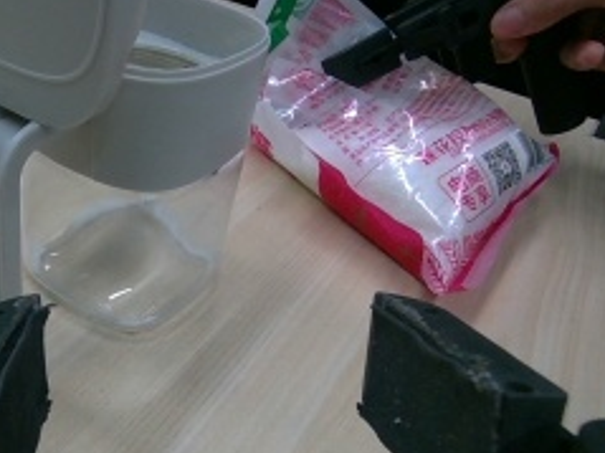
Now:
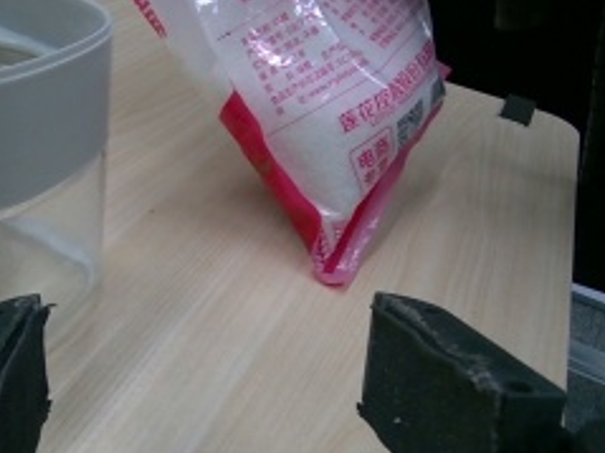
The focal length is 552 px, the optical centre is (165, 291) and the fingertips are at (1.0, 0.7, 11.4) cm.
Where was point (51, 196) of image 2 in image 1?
[190, 188]
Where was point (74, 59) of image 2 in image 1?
[235, 68]
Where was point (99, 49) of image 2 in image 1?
[256, 60]
